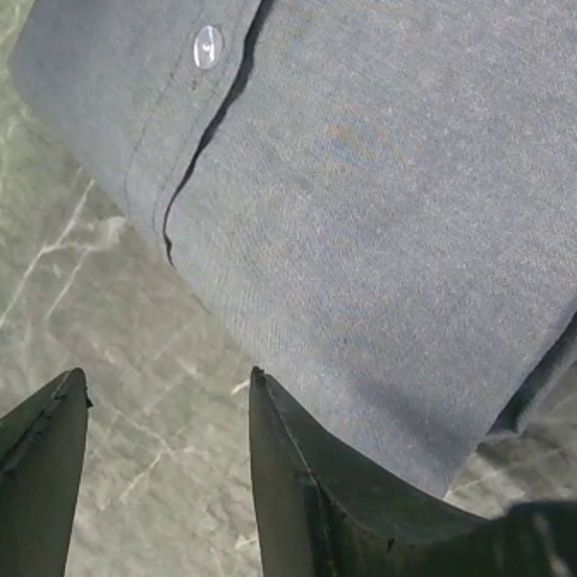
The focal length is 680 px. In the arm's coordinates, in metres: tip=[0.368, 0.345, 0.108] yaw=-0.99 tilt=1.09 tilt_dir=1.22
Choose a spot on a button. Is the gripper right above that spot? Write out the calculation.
Button: pixel (206, 42)
Where the gripper would land: (299, 363)
Offset right in the picture ≈ -0.032 m
Offset up in the picture ≈ 0.089 m
Picture right, in the arm's axes = (cos(yaw), sin(yaw)) = (cos(-0.99), sin(-0.99)) = (0.549, -0.836)
Picture up, in the arm's axes = (-sin(yaw), cos(yaw)) = (0.836, 0.549)
Move = offset right × picture right + offset up × picture up = -0.032 × (0.549, -0.836) + 0.089 × (0.836, 0.549) = (0.057, 0.076) m
New position = tip + move = (0.368, 0.345) + (0.057, 0.076) = (0.425, 0.421) m
Length of the move = √(0.057² + 0.076²) = 0.095 m
Lined up (within 0.02 m)? 0.095 ≥ 0.02, so no
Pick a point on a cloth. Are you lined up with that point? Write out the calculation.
Cloth: pixel (452, 134)
Where the gripper would land: (299, 363)
Offset right in the picture ≈ 0.039 m
Offset up in the picture ≈ 0.056 m
Picture right, in the arm's axes = (cos(yaw), sin(yaw)) = (cos(-0.99), sin(-0.99)) = (0.549, -0.836)
Picture up, in the arm's axes = (-sin(yaw), cos(yaw)) = (0.836, 0.549)
Move = offset right × picture right + offset up × picture up = 0.039 × (0.549, -0.836) + 0.056 × (0.836, 0.549) = (0.068, -0.002) m
New position = tip + move = (0.368, 0.345) + (0.068, -0.002) = (0.436, 0.343) m
Length of the move = √(0.068² + (-0.002)²) = 0.068 m
Lined up (within 0.02 m)? 0.068 ≥ 0.02, so no
